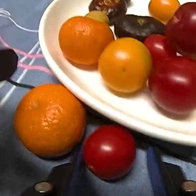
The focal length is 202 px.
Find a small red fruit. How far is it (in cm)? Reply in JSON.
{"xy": [109, 152], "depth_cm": 10.4}
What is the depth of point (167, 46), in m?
0.149
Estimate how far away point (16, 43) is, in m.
0.194
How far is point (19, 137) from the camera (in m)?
0.109
